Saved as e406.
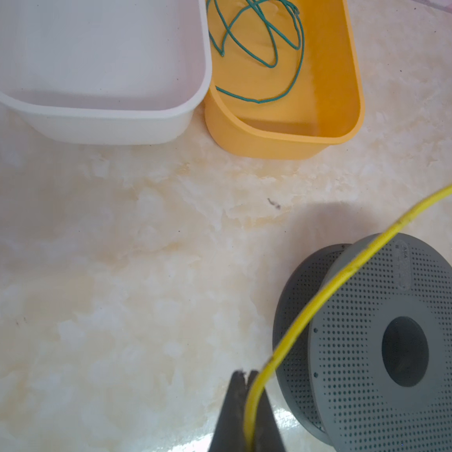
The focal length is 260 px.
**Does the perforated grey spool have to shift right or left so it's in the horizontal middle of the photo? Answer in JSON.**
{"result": "left"}

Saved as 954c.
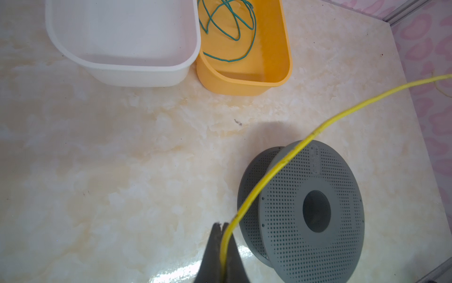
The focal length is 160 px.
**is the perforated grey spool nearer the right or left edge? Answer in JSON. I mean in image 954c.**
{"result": "right"}

